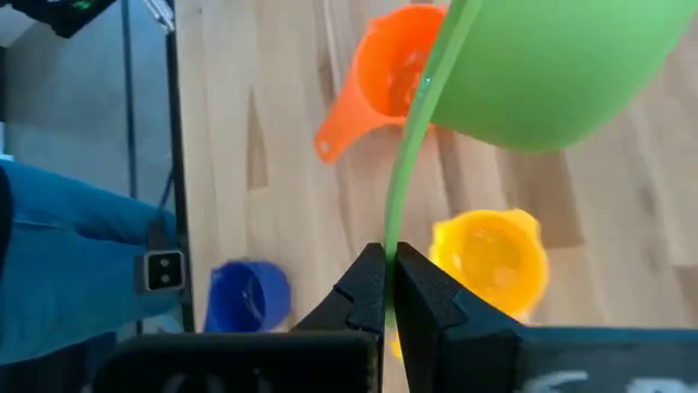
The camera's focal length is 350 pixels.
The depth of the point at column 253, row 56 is 0.40 m.
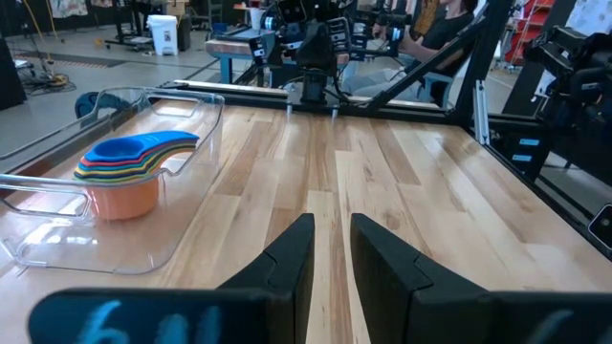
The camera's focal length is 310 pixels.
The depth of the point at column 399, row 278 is 0.06 m.
